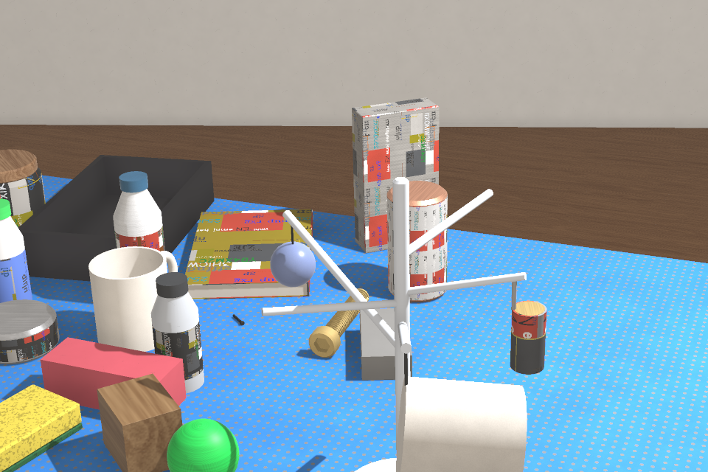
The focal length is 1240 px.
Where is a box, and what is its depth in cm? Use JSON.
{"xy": [388, 157], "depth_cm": 145.8}
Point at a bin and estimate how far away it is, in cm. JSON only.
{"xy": [97, 208], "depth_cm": 163.9}
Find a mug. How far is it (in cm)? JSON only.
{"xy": [127, 296], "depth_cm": 126.3}
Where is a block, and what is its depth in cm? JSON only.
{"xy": [139, 423], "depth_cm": 106.6}
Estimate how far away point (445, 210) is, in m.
1.35
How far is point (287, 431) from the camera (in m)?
1.15
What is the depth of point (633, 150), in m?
3.95
